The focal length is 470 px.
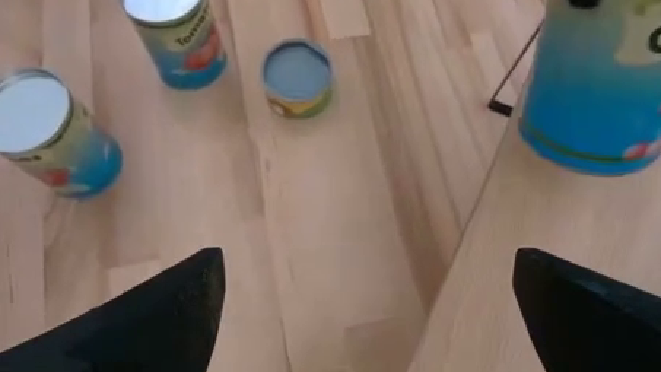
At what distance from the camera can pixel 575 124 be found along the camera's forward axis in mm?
221

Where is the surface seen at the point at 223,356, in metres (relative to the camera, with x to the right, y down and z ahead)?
(-0.083, 0.133, 0.369)

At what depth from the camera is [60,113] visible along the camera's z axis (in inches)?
13.16

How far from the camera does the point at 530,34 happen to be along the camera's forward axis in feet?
1.572

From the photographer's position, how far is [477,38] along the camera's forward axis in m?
0.476

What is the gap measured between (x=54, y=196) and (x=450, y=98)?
36.7 centimetres

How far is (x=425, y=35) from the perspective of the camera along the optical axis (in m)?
0.476

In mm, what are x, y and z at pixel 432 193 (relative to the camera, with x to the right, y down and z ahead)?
(90, 7, 419)

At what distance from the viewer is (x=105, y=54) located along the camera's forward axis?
0.463m

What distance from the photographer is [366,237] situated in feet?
1.325

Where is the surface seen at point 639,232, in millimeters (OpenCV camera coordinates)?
(169, 26, 257)

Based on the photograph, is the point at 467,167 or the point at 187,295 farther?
the point at 467,167

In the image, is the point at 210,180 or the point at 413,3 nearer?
the point at 210,180

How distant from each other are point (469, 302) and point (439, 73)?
10.95 inches

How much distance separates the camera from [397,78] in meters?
0.459

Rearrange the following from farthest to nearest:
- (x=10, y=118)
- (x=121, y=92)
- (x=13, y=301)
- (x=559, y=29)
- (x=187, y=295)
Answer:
1. (x=121, y=92)
2. (x=13, y=301)
3. (x=10, y=118)
4. (x=559, y=29)
5. (x=187, y=295)

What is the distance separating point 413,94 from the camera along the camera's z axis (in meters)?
0.452

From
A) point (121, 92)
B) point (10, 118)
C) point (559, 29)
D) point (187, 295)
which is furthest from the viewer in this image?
point (121, 92)

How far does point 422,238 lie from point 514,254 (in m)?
0.154

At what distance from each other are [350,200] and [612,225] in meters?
0.208

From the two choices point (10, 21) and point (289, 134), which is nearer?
point (289, 134)

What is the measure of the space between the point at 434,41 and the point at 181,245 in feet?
1.013

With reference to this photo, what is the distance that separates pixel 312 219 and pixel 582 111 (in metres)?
0.241
